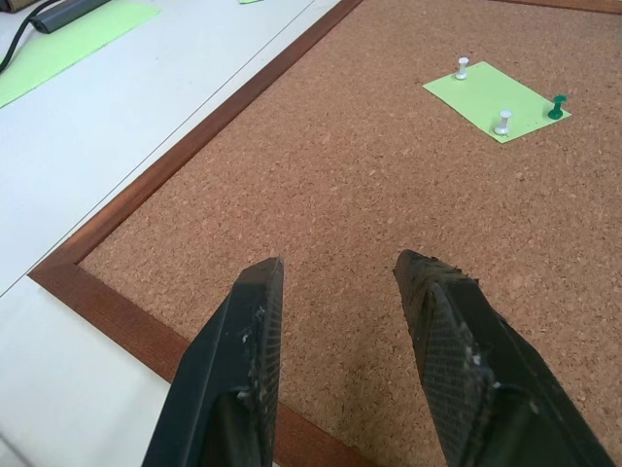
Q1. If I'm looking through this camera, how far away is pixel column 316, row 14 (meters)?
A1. 0.371 metres

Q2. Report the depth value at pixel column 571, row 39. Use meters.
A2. 0.270 metres

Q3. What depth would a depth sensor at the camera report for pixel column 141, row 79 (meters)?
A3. 0.336 metres

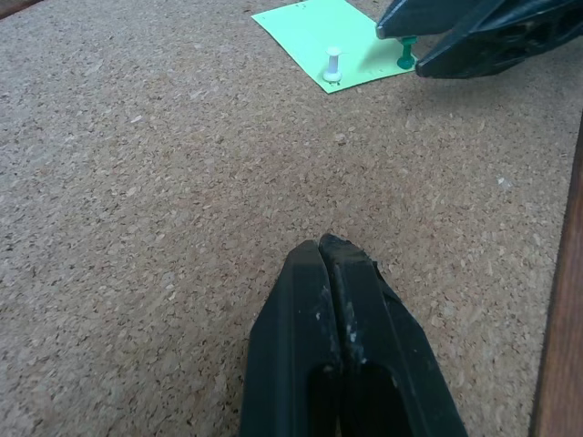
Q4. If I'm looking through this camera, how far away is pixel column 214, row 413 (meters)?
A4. 0.082 metres

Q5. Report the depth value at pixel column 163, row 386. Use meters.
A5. 0.085 metres

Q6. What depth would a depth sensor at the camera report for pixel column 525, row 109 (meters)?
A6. 0.146 metres

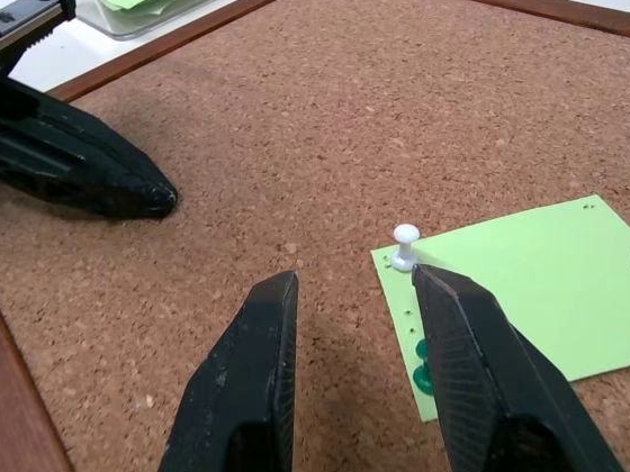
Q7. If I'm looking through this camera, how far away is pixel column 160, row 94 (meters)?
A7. 0.214 metres

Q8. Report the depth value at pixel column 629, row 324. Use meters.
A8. 0.108 metres

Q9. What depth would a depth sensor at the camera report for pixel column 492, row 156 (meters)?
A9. 0.154 metres

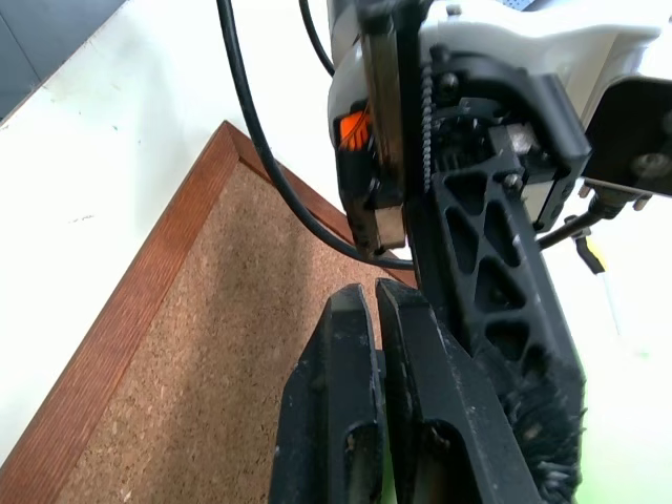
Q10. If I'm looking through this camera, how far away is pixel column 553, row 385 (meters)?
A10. 0.074 metres

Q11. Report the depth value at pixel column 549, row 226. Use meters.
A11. 0.113 metres

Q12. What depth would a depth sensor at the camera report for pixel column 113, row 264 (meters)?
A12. 0.165 metres

